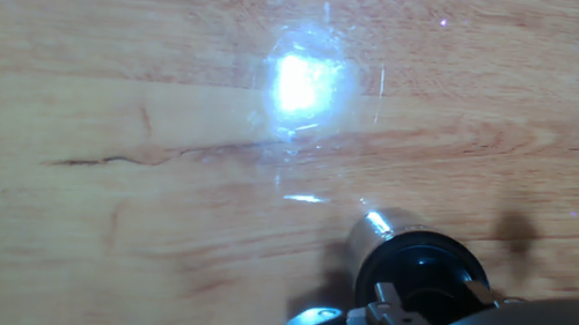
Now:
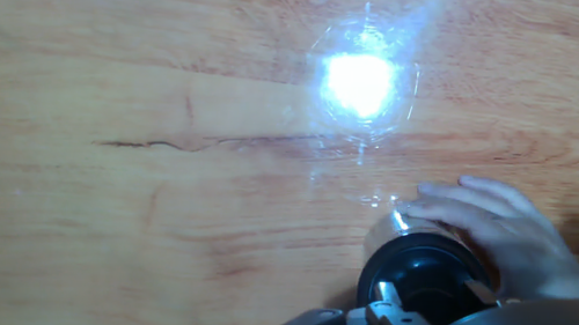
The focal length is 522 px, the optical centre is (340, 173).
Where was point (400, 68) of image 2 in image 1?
[364, 67]
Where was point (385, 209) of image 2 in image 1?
[360, 210]
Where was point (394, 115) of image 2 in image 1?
[362, 114]
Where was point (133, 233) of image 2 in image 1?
[95, 256]
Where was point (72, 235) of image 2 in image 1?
[26, 264]
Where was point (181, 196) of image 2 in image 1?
[144, 213]
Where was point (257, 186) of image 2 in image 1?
[226, 197]
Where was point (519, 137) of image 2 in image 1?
[485, 128]
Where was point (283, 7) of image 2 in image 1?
[239, 10]
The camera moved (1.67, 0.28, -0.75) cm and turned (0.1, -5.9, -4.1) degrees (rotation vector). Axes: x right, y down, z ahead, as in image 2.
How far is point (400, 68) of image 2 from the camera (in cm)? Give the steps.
Match in image 1: (364, 67)
Lens distortion: small
Corrected for the turn = (364, 67) rotated by (-0.1, 5.9, 4.1) degrees = (426, 71)
Disparity in x = 426 − 400 = 26 px
Pixels from centre = 426 − 340 = 86 px
Depth = (focal length × move right − pixels from centre × move ahead) ÷ disparity = (522 × 1.67 − 86 × (-0.75)) ÷ 26 = (871.74 − (-64.5)) ÷ 26 = 936.24 ÷ 26 = 36.0 cm
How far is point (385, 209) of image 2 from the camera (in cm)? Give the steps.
Match in image 1: (360, 210)
Lens distortion: small
Corrected for the turn = (360, 210) rotated by (-0.1, 5.9, 4.1) degrees = (411, 215)
Disparity in x = 411 − 385 = 26 px
Pixels from centre = 411 − 340 = 71 px
Depth = (focal length × move right − pixels from centre × move ahead) ÷ disparity = (522 × 1.67 − 71 × (-0.75)) ÷ 26 = (871.74 − (-53.25)) ÷ 26 = 924.99 ÷ 26 = 35.6 cm
